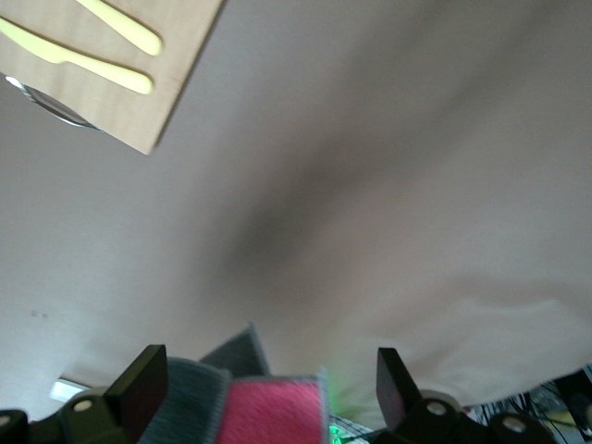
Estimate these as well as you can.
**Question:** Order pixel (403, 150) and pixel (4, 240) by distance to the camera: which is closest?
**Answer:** Pixel (403, 150).

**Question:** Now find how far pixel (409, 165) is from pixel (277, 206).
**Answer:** 18.8 centimeters.

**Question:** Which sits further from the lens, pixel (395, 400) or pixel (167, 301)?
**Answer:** Pixel (167, 301).

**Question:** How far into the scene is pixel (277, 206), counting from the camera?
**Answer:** 51.4 centimeters.

